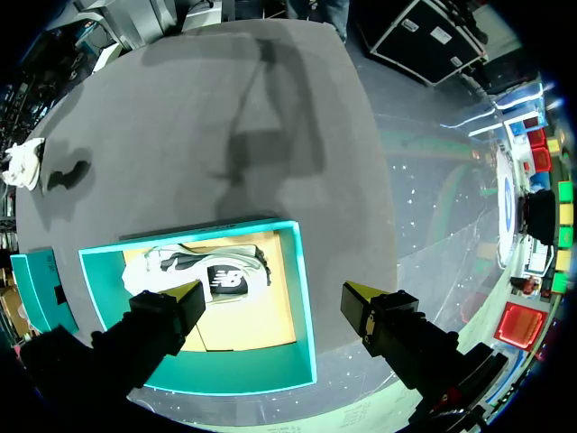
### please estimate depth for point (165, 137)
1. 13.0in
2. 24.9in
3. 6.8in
1.

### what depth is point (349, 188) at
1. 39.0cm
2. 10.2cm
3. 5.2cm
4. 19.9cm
1.

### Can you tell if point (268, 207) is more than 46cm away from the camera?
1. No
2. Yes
1.

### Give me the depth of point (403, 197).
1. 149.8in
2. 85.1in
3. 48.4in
3.

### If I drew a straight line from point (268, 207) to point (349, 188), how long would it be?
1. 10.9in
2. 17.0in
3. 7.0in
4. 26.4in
3.

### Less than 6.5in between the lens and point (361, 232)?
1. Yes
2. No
2.

